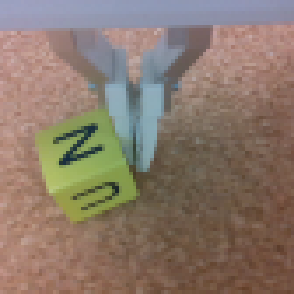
Before the grasp: does the small yellow-green cube fit within a 57mm grip aperture? Write 1 for yes and 0 for no.
Answer:
1
Depth to the small yellow-green cube, please. (in millimetres) No need to be exact. Tell me briefly.
Answer:
Estimated at 148mm.
